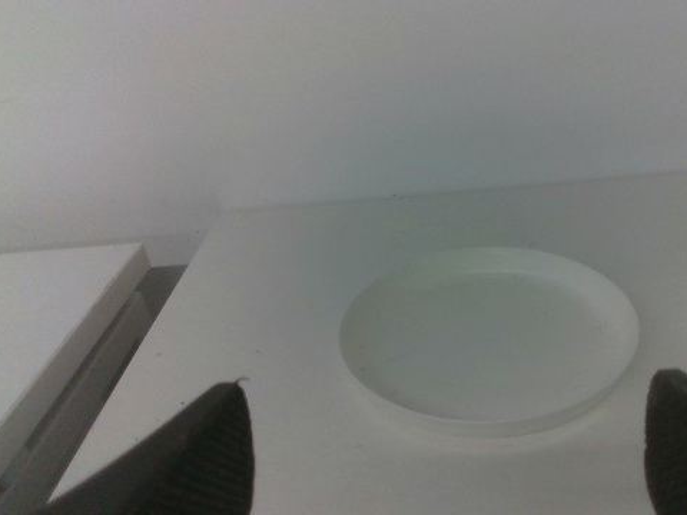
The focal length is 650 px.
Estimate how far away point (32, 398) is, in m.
0.40
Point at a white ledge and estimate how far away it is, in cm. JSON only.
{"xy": [42, 322], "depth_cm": 47.1}
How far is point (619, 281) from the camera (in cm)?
46.3
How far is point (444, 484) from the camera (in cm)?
31.5
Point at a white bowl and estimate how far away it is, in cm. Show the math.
Pixel: (488, 332)
Endpoints: (343, 318), (635, 352)
Span in pixels = √((635 − 343)² + (352 − 318)²) = 294 px
True span ≈ 18.1 cm
Depth = focal length × true span ÷ span in pixels = 650 × 18.1 ÷ 294 = 40.0 cm
